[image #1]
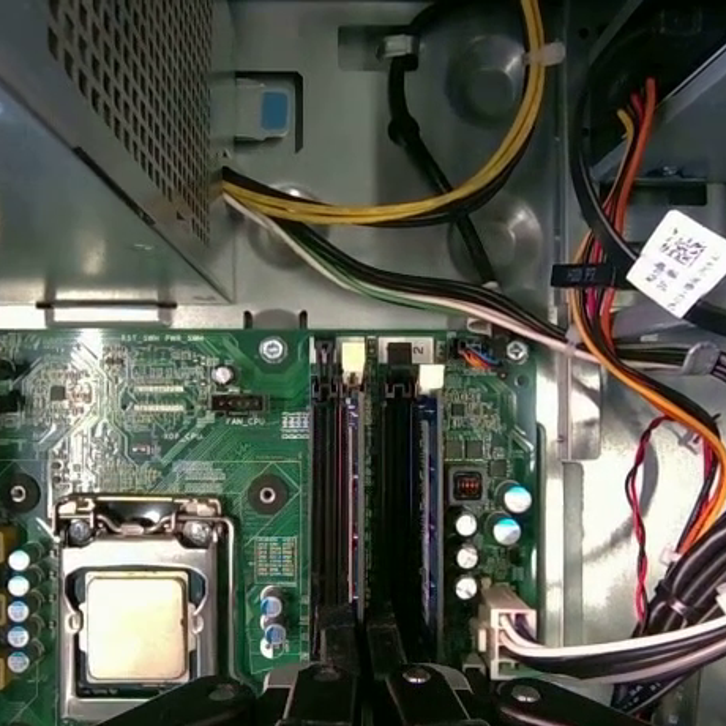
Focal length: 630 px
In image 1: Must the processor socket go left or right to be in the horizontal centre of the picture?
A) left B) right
B) right
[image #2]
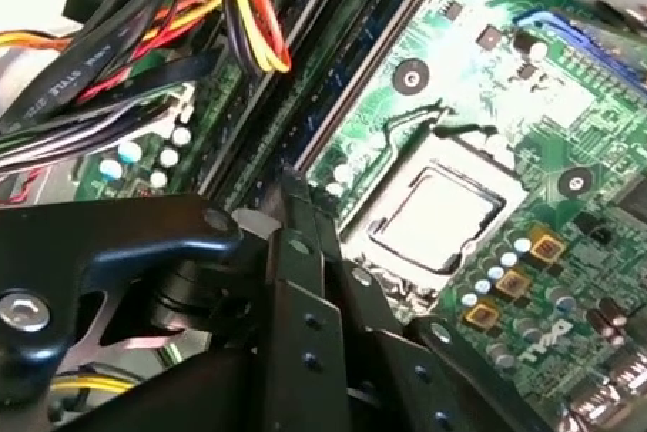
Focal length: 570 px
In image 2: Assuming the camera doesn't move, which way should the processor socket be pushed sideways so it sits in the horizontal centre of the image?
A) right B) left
B) left
